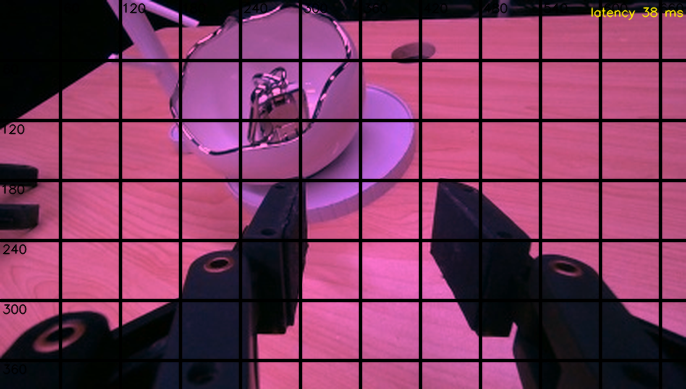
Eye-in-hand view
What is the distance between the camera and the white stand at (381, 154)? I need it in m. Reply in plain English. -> About 0.269 m.
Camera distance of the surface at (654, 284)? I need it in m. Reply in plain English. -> Its depth is about 0.179 m.
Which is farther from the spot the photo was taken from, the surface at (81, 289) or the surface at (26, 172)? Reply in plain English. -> The farther one is the surface at (26, 172).
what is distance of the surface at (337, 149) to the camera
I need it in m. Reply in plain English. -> I'd say 0.242 m.
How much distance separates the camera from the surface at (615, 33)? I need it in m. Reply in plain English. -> That's 0.338 m.
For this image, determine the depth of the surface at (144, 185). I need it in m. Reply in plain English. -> Close to 0.338 m.
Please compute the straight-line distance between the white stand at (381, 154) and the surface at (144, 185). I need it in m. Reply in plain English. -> Straight line: 0.232 m.
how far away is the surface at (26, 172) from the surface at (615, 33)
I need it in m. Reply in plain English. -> ~0.614 m
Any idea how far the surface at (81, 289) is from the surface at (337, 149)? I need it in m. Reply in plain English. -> It comes to 0.220 m.
